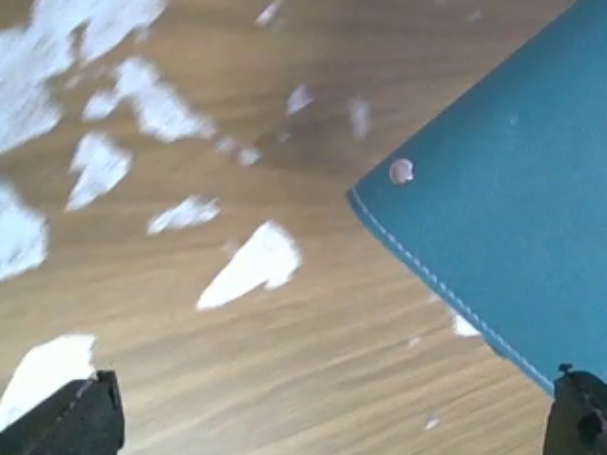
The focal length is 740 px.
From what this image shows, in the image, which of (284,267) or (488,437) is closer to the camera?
(284,267)

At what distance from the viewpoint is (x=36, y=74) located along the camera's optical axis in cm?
17.0

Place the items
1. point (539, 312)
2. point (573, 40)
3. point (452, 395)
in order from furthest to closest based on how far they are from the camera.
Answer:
point (452, 395), point (539, 312), point (573, 40)

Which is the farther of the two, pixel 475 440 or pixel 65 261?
pixel 475 440

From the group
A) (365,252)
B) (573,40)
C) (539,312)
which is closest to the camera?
(573,40)

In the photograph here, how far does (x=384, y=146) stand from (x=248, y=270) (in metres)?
0.065

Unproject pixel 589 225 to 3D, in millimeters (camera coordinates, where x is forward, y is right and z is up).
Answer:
(168, 65, 0)

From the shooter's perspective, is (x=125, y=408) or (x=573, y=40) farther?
(x=125, y=408)

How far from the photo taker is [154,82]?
7.43 inches

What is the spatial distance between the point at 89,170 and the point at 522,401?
0.189 metres

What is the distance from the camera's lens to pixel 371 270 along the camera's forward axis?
237 millimetres

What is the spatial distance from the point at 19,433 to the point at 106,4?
128 mm

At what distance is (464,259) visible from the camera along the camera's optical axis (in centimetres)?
17.8

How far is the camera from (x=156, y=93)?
0.189 metres

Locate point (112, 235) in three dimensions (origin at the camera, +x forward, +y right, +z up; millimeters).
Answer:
(183, -46, -2)

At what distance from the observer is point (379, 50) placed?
23.8cm

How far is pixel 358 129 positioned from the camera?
233 mm

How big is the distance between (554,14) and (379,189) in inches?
6.68

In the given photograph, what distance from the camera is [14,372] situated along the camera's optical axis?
16.9 cm

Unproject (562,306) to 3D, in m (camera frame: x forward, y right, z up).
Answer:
(0.178, 0.062, -0.019)

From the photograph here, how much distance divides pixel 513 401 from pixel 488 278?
12.1 cm

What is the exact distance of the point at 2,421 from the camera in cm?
16.8

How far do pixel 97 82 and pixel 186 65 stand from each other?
0.025m
